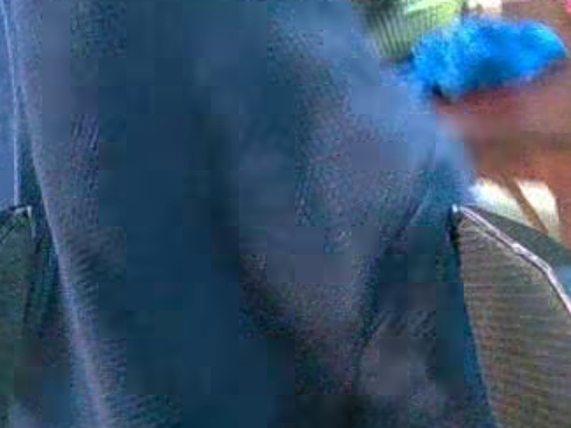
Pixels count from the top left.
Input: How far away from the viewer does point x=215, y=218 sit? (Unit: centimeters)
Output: 11.1 centimeters.
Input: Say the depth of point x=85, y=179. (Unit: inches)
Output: 4.0 inches.
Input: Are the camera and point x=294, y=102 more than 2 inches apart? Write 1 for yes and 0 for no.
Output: 1
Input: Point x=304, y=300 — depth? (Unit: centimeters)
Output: 11.4 centimeters.
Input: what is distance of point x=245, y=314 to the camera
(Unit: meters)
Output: 0.116 meters.
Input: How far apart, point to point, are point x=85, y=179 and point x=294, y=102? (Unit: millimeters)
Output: 36 millimeters.
